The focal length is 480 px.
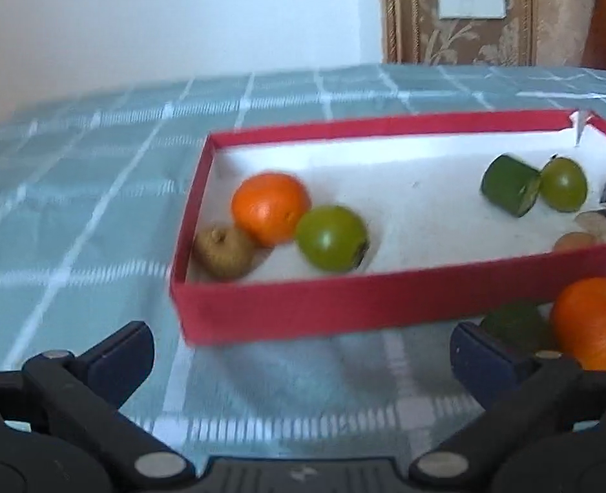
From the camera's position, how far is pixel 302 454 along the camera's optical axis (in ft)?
0.513

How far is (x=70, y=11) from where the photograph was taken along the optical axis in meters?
0.726

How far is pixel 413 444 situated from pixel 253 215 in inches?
5.53

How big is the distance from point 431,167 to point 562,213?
10.4 centimetres

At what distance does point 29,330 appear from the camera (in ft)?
0.705

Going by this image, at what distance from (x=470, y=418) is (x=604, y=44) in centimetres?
121.1

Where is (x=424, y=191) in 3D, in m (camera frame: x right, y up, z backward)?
(0.081, 0.036, -0.313)

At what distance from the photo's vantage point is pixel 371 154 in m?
0.353

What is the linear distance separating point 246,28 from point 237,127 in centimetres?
48.0

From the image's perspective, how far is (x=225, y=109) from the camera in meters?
0.519

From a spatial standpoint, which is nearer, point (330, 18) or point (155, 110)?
point (155, 110)

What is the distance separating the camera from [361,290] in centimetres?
18.8

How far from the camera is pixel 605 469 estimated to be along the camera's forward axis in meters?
0.054

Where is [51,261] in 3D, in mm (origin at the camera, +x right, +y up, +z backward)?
(-155, -11, -269)

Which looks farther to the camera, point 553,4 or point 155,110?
point 553,4

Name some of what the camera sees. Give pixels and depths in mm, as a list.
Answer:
- small brown fruit (223, 250): 233 mm
- red tray (380, 302): 193 mm
- green round fruit (332, 236): 225 mm

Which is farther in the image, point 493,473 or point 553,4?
point 553,4

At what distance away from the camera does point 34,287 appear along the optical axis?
0.808 feet
